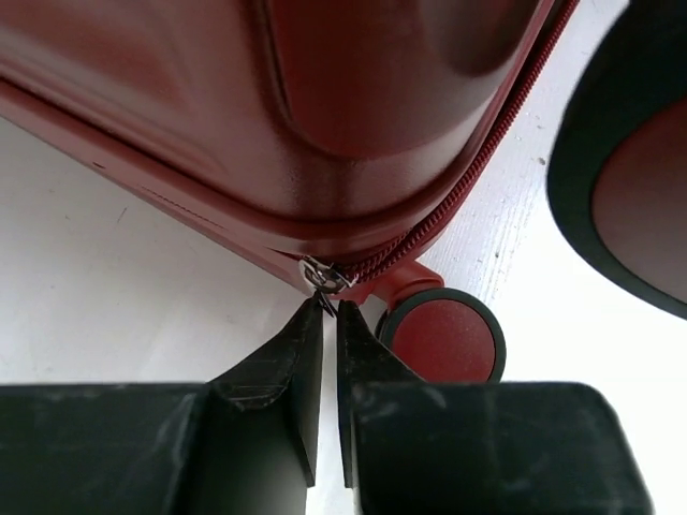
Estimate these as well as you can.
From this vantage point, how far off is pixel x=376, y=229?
117 mm.
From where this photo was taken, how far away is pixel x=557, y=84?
276 mm.
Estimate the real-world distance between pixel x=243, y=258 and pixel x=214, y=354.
54 mm.
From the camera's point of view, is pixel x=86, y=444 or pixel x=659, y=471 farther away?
Pixel x=659, y=471.
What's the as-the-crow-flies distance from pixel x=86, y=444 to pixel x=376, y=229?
93 mm.
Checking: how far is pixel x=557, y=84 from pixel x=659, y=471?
236 mm.
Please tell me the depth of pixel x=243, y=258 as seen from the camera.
233 mm.
